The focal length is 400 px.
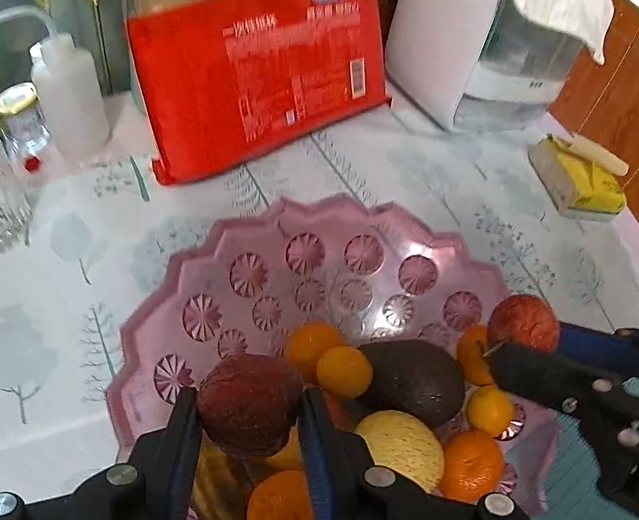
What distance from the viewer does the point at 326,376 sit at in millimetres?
220

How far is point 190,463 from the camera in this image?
87 mm

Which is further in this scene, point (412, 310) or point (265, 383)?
point (412, 310)

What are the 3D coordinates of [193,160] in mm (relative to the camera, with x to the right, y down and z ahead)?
(-104, -86, 320)

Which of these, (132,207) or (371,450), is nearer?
(371,450)

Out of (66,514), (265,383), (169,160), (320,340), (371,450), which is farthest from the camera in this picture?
(169,160)

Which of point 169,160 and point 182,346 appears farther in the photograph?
point 169,160

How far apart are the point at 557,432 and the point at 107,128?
1.561 feet

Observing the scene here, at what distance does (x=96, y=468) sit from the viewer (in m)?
0.202

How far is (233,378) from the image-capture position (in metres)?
0.100

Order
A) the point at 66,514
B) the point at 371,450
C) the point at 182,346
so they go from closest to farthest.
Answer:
the point at 66,514 → the point at 371,450 → the point at 182,346

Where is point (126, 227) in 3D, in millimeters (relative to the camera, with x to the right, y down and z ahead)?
(-161, -30, 311)

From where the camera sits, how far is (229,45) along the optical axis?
0.281 metres

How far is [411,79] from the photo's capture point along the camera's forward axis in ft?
1.563

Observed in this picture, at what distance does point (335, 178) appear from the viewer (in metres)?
0.390

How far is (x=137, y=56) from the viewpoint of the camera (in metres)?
0.253

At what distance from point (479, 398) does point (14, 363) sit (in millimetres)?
325

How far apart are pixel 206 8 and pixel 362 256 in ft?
0.727

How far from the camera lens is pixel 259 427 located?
9.6 cm

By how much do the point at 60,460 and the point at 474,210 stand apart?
43.9 cm

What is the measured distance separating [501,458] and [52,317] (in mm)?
329

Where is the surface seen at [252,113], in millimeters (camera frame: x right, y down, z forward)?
(-53, -127, 328)

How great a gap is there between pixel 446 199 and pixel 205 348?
0.294 meters
